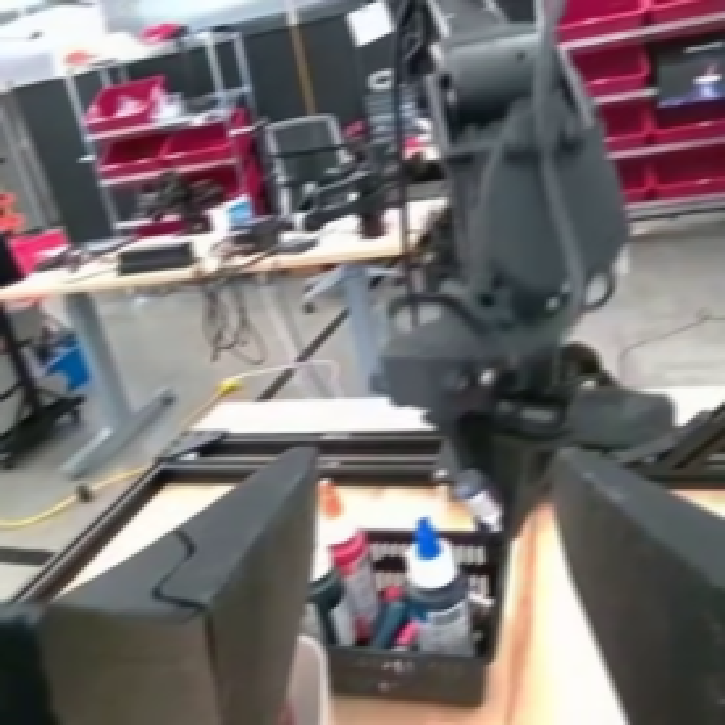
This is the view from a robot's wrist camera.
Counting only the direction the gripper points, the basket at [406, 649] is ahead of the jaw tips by 0.223 m.
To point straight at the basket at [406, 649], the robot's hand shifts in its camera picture down.
